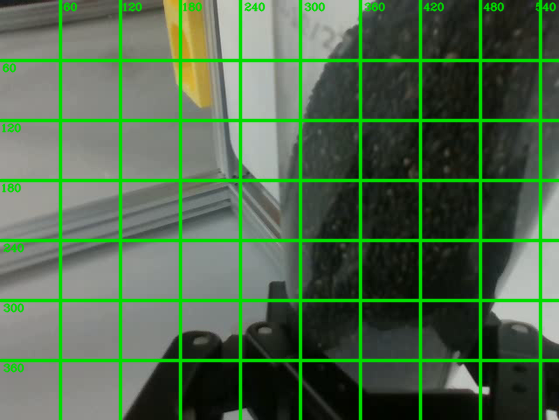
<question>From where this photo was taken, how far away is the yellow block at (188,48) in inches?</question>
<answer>38.3</answer>
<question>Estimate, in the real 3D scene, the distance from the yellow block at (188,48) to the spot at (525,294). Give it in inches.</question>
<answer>30.9</answer>
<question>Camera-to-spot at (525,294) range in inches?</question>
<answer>14.0</answer>
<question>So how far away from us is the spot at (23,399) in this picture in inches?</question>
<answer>26.9</answer>
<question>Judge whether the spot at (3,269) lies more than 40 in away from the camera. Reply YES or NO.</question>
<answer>NO</answer>
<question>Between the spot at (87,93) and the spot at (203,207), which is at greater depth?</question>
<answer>spot at (87,93)</answer>
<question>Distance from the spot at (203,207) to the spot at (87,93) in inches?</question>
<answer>23.6</answer>
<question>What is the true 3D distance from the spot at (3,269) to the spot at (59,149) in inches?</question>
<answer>15.5</answer>
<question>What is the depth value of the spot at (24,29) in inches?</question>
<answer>66.8</answer>
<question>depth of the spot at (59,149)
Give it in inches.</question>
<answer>46.5</answer>
